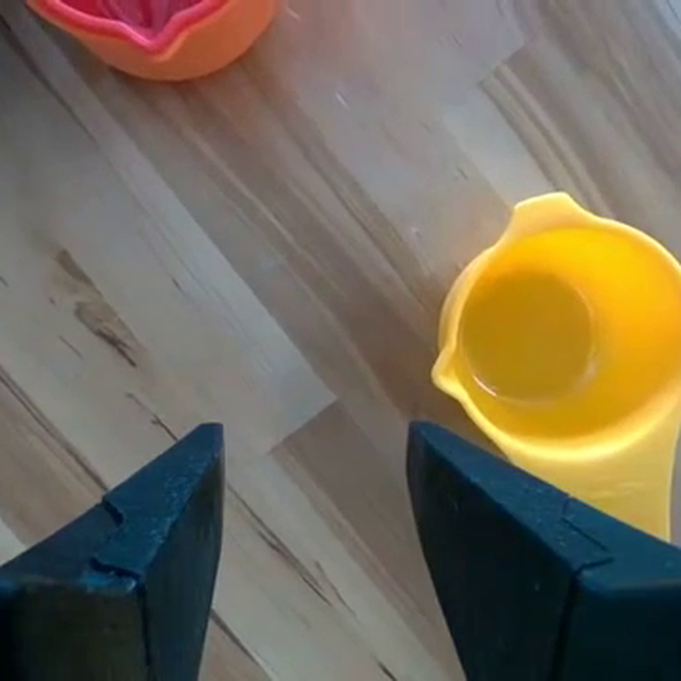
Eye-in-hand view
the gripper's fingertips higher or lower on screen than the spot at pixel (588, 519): higher
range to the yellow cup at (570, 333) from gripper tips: 14.1 cm
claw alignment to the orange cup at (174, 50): 3.5 cm to the left, then 7.2 cm up
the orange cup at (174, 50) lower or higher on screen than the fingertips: higher
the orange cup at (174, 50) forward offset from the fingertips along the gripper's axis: 8.9 cm
